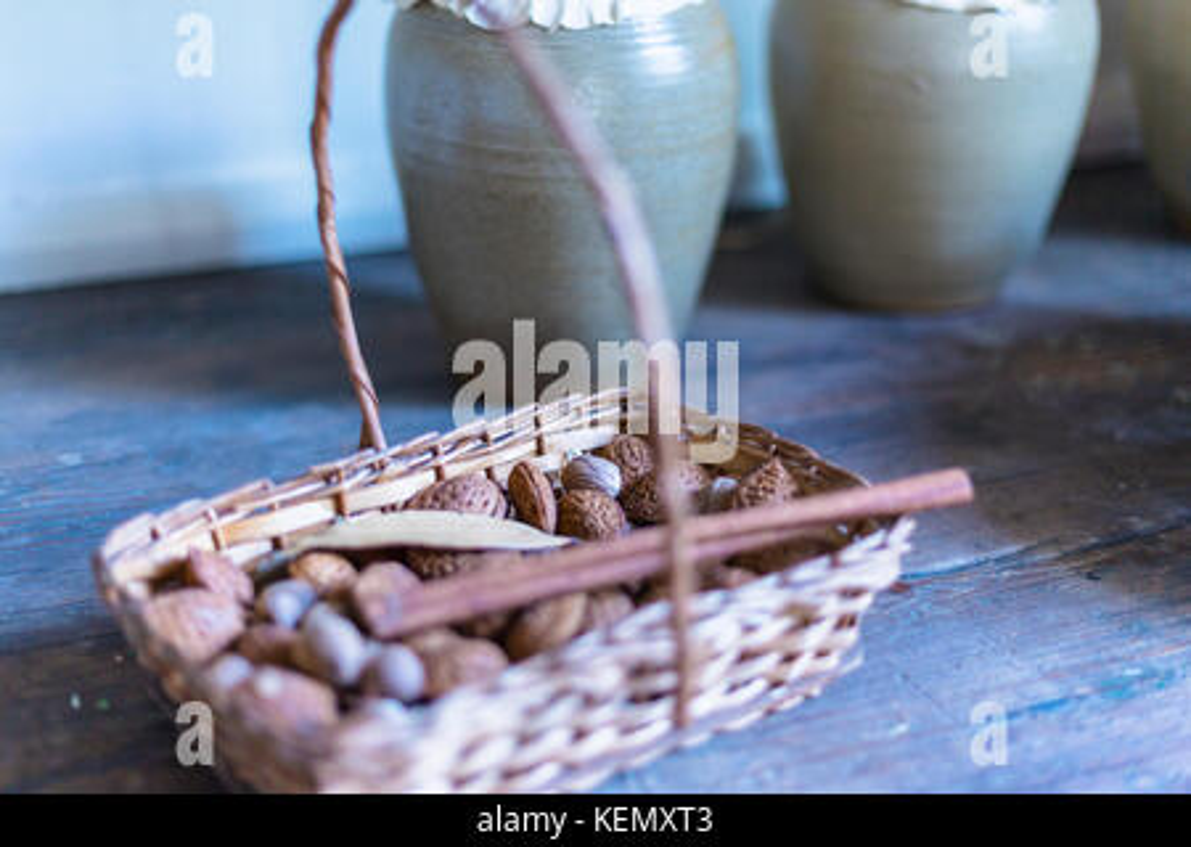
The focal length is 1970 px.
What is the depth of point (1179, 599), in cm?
89.0
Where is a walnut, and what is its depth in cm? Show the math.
Location: (194, 623)
Edges: (144, 615), (242, 628)
Apparent span = √((242 − 144)² + (628 − 615)²) = 99 px
Actual span ≈ 3.7 cm
Distance = focal length × actual span / apparent span = 1970 × 3.7 / 99 = 73.6 cm
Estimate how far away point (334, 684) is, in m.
0.715
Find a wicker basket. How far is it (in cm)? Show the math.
Location: (533, 694)
Edges: (120, 623), (858, 631)
Apparent span = √((858 − 120)² + (631 − 623)²) = 738 px
Actual span ≈ 27.3 cm
Distance = focal length × actual span / apparent span = 1970 × 27.3 / 738 = 72.9 cm
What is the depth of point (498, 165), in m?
1.040
